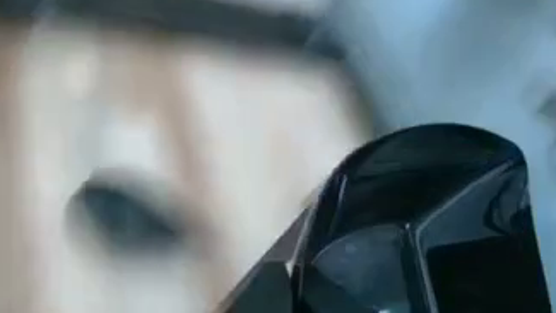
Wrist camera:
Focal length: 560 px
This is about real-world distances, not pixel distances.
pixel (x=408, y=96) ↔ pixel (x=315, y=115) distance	225 centimetres
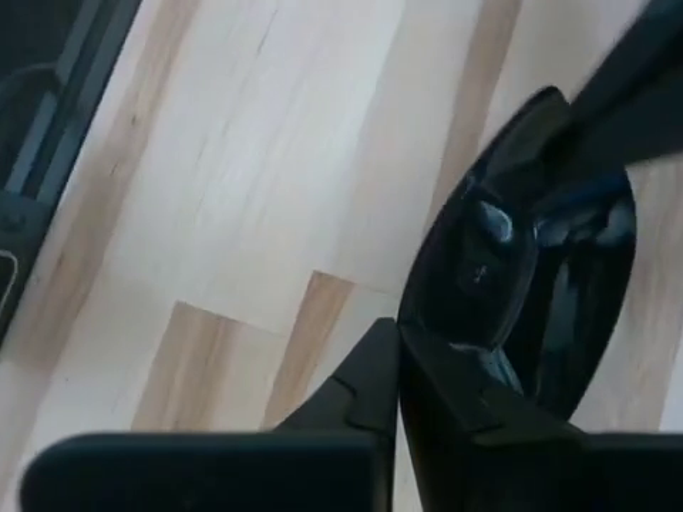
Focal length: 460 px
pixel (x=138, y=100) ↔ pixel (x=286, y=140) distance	6 centimetres
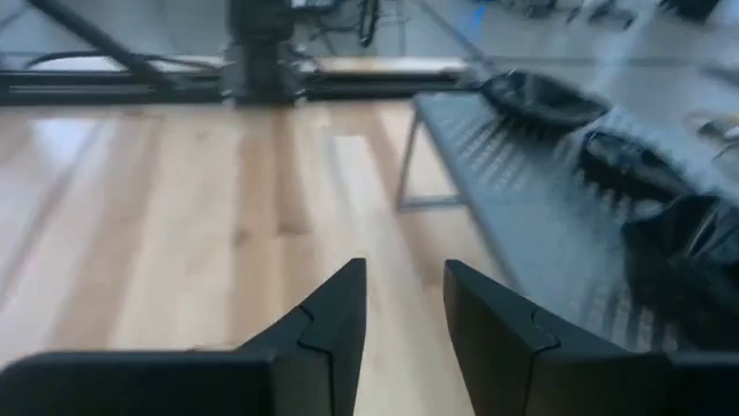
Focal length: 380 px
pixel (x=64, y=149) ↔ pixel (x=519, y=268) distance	54 centimetres
